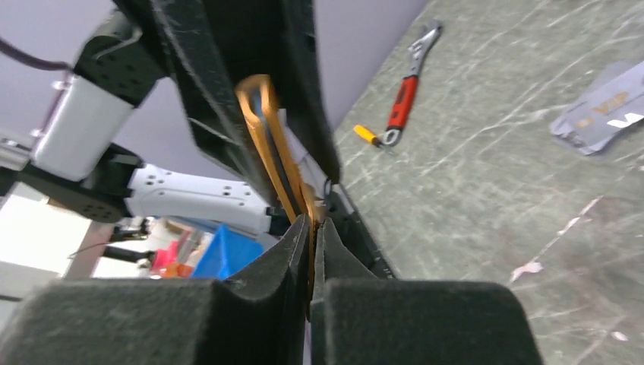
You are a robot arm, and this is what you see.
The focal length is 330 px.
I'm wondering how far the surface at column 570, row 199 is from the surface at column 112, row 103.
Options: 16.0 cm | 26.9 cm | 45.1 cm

45.1 cm

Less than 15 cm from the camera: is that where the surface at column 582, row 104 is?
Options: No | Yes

No

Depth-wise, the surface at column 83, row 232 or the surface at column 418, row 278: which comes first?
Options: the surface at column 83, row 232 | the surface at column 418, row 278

the surface at column 418, row 278

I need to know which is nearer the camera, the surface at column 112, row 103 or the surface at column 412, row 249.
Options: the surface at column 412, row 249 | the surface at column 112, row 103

the surface at column 112, row 103

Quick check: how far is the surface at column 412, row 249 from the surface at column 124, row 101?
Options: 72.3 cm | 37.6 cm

37.6 cm

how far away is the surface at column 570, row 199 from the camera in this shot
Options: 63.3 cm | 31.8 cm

31.8 cm

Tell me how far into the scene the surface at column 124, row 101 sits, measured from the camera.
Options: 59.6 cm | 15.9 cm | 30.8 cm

30.8 cm

